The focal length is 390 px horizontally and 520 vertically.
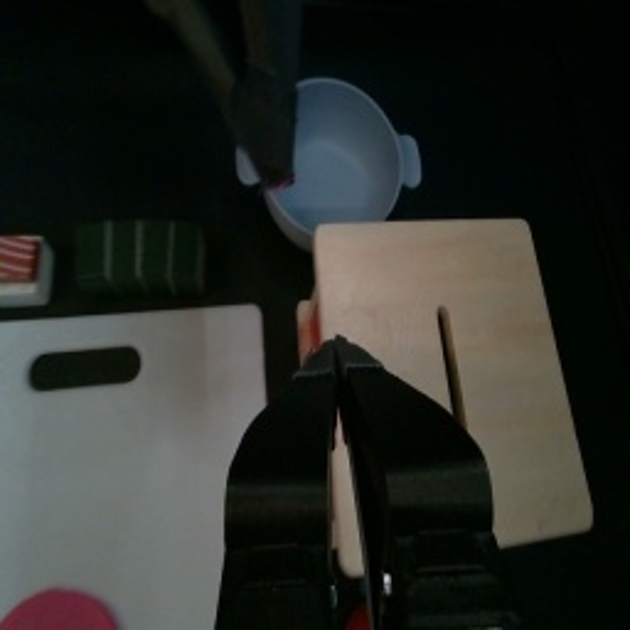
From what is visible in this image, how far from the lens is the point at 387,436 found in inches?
3.22

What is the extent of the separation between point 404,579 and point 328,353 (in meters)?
0.061

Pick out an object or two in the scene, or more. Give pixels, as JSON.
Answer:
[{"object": "blue-grey bowl", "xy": [343, 151]}, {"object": "dark green sushi roll", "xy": [139, 254]}]

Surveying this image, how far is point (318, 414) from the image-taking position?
91 millimetres

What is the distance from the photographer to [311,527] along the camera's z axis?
7.1 centimetres

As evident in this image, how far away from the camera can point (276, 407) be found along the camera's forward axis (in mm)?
94

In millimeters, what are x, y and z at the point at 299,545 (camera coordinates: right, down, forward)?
(-3, 32, 72)

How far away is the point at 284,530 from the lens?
0.071 metres

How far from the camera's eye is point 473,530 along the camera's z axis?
0.235ft

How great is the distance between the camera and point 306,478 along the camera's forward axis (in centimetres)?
7.3

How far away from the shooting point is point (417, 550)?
0.070 metres

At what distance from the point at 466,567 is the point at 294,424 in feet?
0.131

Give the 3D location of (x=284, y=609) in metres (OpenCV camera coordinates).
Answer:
(-0.005, 0.037, 0.065)
